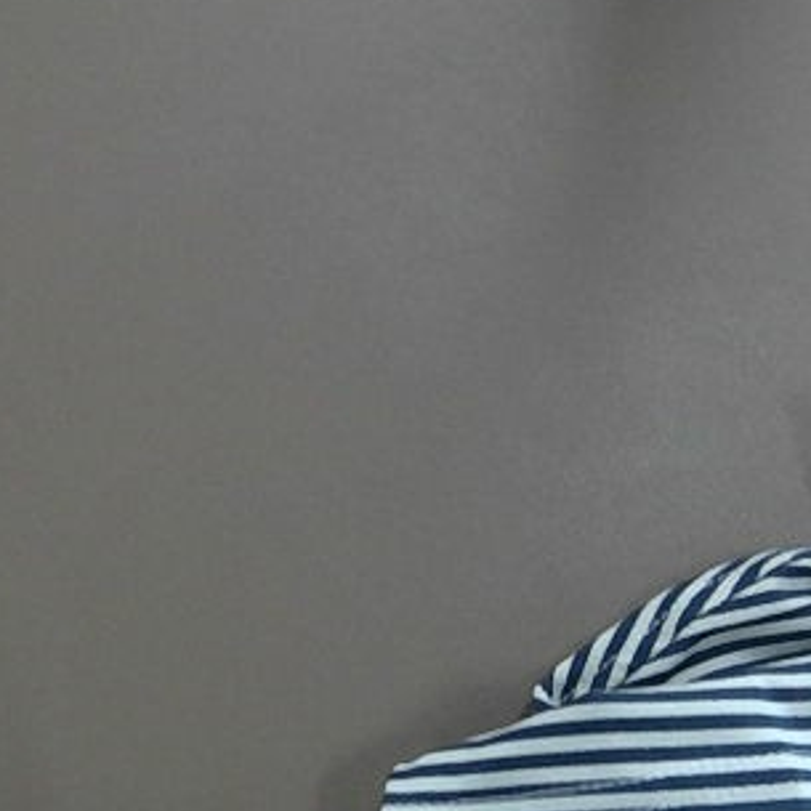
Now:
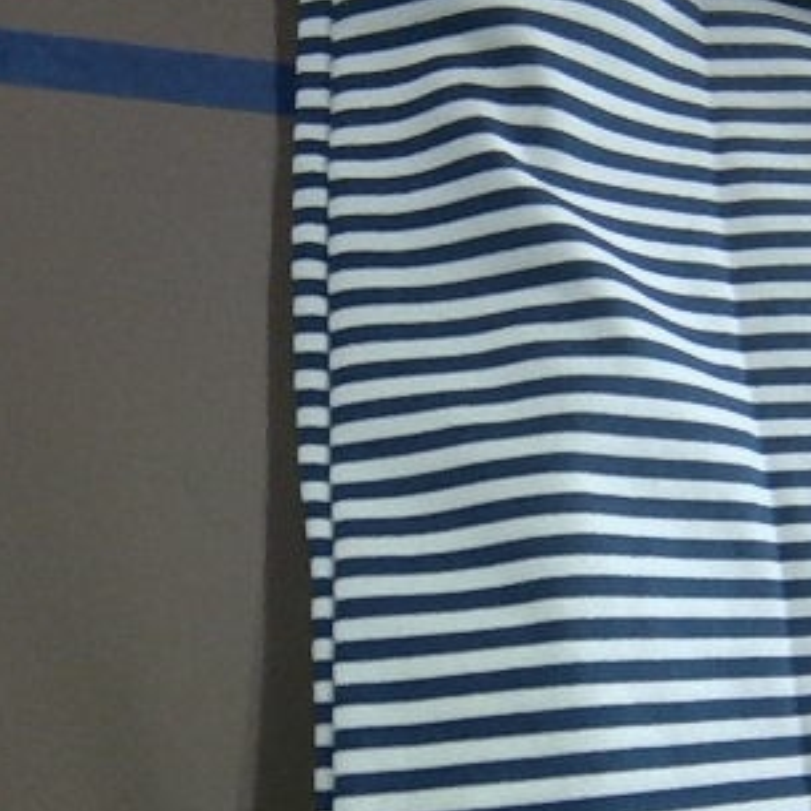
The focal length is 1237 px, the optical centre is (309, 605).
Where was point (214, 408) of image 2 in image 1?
out of view
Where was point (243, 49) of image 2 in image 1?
out of view
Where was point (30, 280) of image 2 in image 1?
out of view
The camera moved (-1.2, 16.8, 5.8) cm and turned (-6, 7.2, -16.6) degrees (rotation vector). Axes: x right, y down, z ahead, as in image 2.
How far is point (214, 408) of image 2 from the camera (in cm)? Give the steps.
In image 1: out of view, so can't triangulate
Depth by eye ≈ 19.4 cm
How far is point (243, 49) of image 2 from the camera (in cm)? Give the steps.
In image 1: out of view, so can't triangulate
Depth by eye ≈ 21.0 cm
